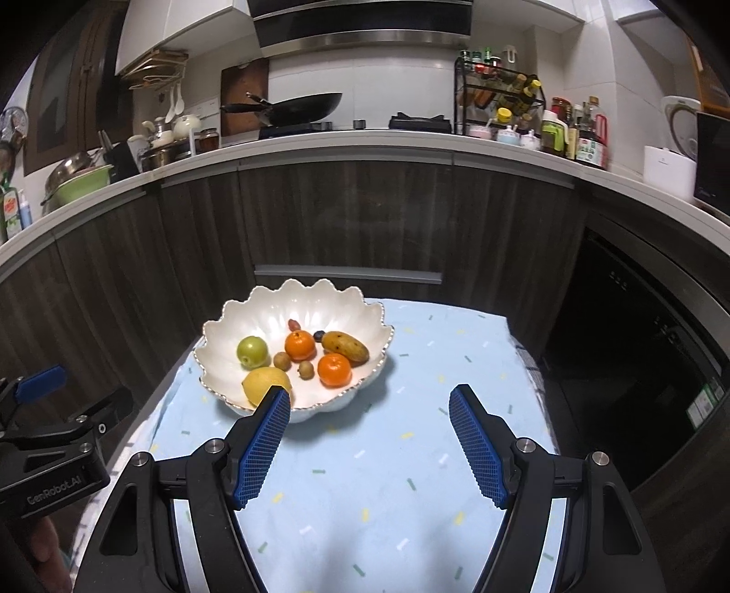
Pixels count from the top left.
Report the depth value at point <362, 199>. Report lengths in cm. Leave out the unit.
68.5

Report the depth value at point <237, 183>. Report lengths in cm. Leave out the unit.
68.6

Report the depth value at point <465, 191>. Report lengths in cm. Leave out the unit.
63.6

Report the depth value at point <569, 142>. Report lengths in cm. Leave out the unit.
64.3

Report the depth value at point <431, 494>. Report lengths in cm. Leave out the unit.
24.9

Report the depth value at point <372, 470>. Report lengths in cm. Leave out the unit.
27.9

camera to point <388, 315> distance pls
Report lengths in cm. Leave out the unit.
52.3

